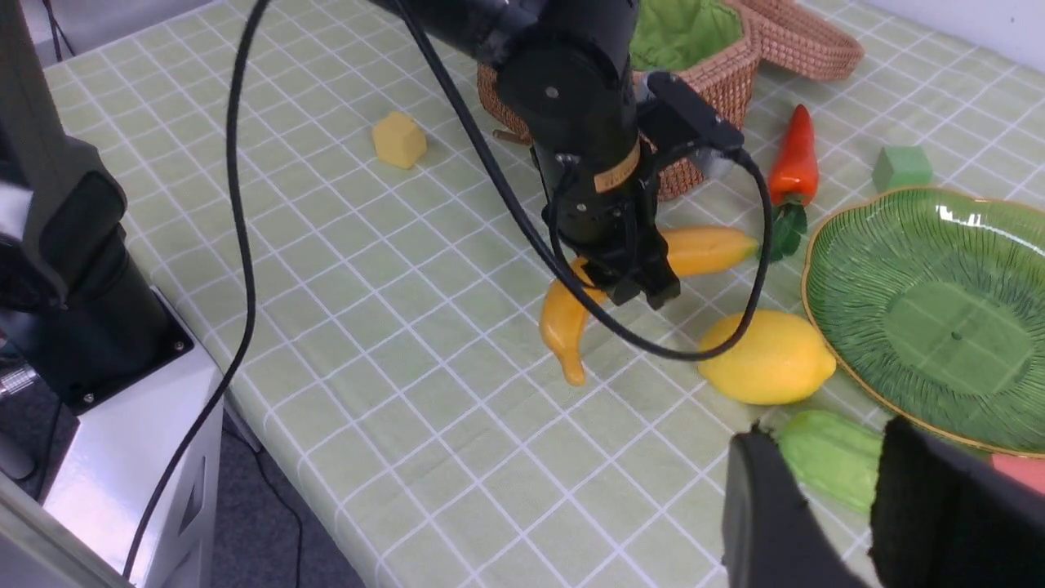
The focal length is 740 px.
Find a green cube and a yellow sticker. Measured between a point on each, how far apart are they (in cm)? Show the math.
Green cube: at (901, 166), depth ≈ 65.1 cm
Yellow sticker: at (615, 176), depth ≈ 39.5 cm
Gap across the image ≈ 28.2 cm
Depth gap = 65.1 − 39.5 = 25.6 cm
Straight-line distance = √(gap across the image² + depth gap²) = √(28.2² + 25.6²) = 38.1 cm
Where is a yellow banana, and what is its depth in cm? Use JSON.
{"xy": [709, 250], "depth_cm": 52.7}
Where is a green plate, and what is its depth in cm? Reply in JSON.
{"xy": [923, 280], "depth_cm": 60.8}
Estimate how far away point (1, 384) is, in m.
0.557
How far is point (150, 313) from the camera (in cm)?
56.4
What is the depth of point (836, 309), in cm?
57.9
